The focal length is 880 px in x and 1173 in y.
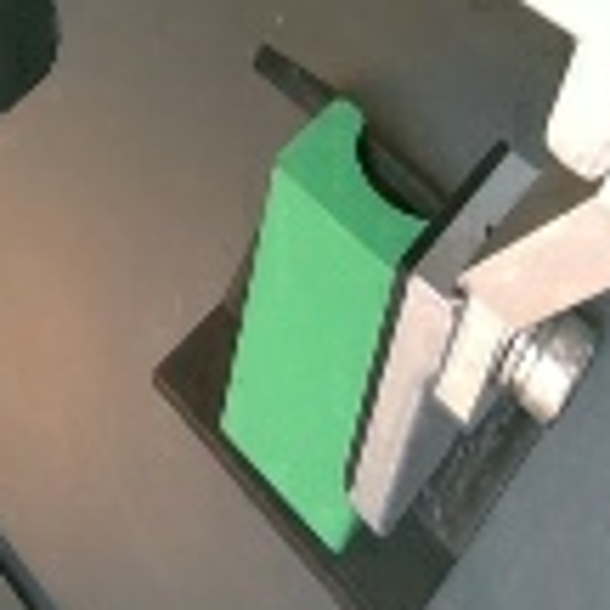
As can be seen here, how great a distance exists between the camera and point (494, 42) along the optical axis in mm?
338

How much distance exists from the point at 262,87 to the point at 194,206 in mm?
46

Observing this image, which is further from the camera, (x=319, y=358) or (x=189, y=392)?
(x=189, y=392)

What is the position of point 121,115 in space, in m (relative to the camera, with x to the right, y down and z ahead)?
(-0.081, -0.063, 0.390)

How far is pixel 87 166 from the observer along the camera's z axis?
396 mm

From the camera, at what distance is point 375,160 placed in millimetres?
300

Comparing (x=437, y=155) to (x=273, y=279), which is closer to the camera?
(x=273, y=279)

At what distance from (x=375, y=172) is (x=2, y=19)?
0.553ft

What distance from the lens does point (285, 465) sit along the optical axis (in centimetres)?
31.8

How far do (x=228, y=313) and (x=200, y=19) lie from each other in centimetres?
9.4

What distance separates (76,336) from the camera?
39.8cm

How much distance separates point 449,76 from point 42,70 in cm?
21.0

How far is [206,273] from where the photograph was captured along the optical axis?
376 mm

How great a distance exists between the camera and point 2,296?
412 millimetres

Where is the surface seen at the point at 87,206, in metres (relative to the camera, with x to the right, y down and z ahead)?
(-0.099, -0.034, 0.396)

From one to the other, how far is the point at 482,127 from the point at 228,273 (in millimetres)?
107

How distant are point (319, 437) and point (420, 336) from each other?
0.609 ft

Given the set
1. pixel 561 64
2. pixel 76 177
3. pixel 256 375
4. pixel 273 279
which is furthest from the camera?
pixel 76 177

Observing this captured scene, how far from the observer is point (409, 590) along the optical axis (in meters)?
0.324

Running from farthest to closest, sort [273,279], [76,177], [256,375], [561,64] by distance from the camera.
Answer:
[76,177] → [561,64] → [256,375] → [273,279]

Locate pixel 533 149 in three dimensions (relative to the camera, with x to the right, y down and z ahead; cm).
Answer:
(7.8, -4.0, 33.4)

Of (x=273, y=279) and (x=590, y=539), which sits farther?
(x=590, y=539)

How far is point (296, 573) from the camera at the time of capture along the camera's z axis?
1.190ft
